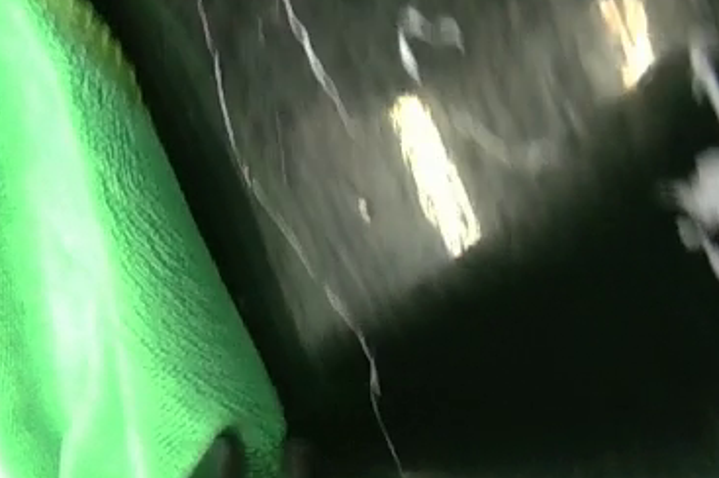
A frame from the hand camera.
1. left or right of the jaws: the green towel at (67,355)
left
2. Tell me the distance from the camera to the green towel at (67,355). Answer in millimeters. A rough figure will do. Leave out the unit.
195
